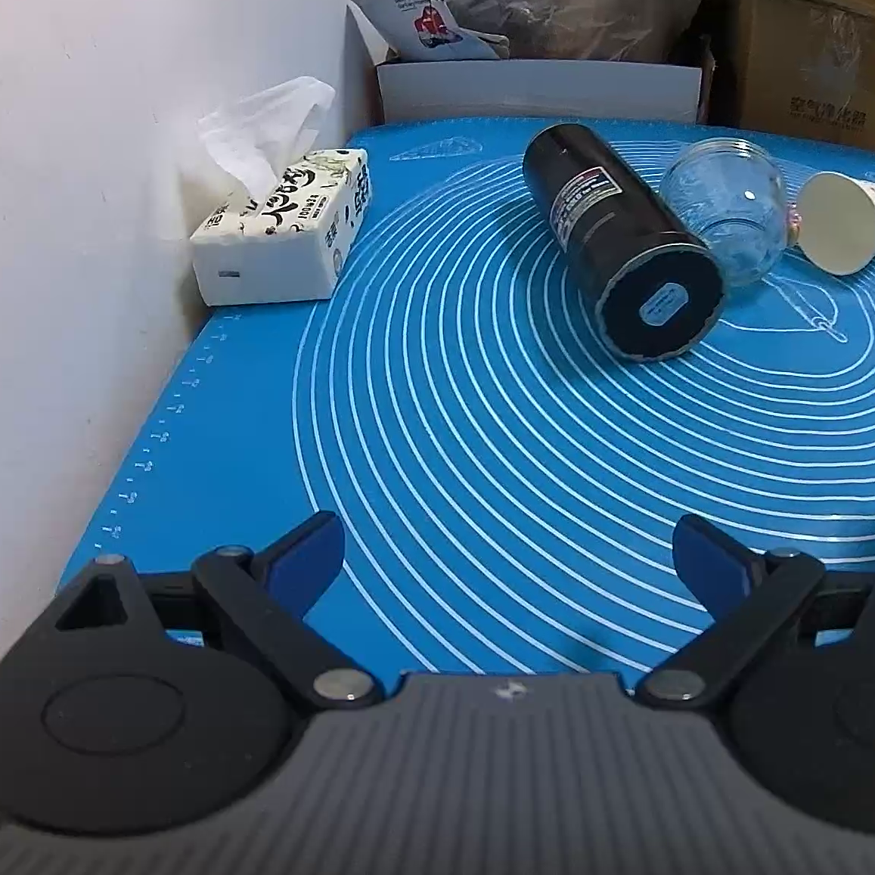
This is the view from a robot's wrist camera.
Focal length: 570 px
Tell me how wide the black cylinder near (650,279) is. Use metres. roughly 0.057 m
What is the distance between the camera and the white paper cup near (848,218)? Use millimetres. 312 mm or so.
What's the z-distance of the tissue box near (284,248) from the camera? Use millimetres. The depth is 297 mm.
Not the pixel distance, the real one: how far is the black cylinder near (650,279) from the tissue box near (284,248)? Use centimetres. About 20.1 cm, straight-line.
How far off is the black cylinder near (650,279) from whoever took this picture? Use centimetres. 24.5 cm or so.
